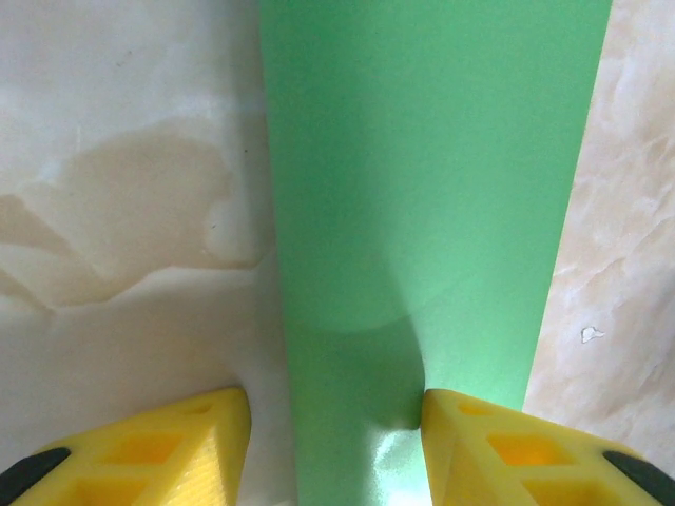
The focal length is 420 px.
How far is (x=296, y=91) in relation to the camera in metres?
0.070

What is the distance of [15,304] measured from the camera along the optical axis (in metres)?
0.066

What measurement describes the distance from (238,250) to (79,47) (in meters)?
0.040

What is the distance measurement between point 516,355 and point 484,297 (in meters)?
0.035

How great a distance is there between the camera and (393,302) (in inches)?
3.67

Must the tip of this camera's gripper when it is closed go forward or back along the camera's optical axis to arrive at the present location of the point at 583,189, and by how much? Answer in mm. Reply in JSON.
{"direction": "forward", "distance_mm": 27}

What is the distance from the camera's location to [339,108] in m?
0.073

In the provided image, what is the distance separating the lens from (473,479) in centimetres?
6.3

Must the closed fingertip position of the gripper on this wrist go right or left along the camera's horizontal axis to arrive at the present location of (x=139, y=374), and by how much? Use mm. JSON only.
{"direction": "left", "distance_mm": 38}

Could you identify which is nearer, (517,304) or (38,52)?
(38,52)

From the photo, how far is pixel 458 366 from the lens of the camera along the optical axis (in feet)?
0.373

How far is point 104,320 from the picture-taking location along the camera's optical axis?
0.240 ft

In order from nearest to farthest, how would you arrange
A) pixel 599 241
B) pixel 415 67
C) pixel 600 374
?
pixel 415 67, pixel 599 241, pixel 600 374

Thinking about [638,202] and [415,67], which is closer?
[415,67]

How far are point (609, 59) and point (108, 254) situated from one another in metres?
0.125

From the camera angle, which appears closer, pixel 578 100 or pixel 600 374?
pixel 578 100

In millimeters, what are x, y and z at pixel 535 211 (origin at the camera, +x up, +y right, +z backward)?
(12, 54, -110)

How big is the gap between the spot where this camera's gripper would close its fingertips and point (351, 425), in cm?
1.1

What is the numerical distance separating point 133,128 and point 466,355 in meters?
0.097

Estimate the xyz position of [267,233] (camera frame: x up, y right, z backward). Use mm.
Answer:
(4, -12, -81)

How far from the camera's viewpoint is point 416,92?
3.09 inches

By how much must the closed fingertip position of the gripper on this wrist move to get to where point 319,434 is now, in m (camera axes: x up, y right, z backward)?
(-0.010, -0.004, -0.008)

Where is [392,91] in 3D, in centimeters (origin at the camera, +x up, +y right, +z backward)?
(3.0, 1.1, -7.6)

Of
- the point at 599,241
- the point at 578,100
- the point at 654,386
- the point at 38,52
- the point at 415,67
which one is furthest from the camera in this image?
the point at 654,386

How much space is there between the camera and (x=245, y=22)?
0.066 meters

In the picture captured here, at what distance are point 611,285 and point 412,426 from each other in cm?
9.5

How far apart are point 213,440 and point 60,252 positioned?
0.131ft
